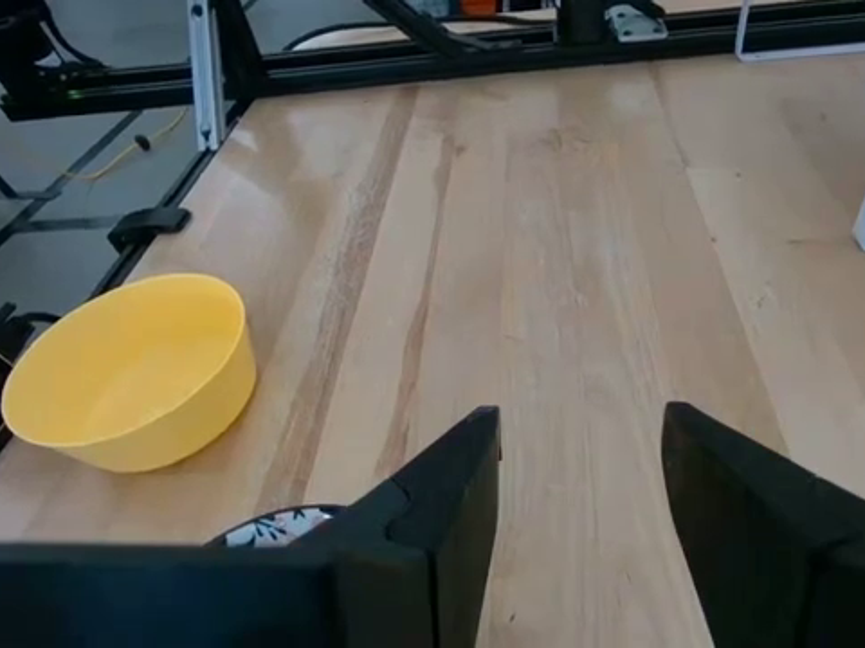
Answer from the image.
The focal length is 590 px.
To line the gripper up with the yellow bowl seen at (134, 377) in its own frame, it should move 10 inches left and 4 inches down.
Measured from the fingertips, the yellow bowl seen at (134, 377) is 13 inches away.
